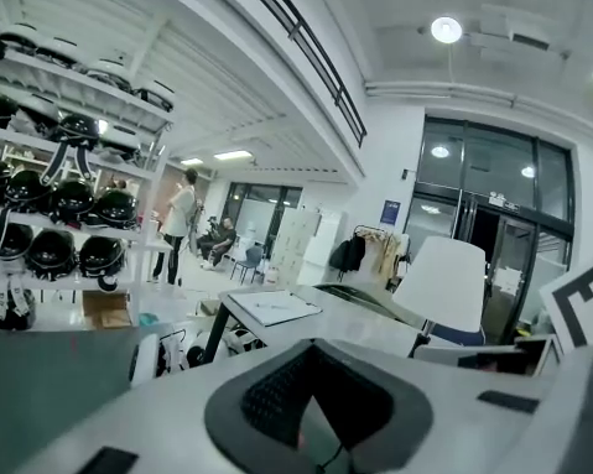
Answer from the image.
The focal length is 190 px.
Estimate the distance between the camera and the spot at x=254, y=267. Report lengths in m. 3.95 metres
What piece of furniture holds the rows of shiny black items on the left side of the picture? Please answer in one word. Shelf
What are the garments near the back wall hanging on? The garments are hanging on a clothes rack.
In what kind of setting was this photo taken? A large indoor workspace
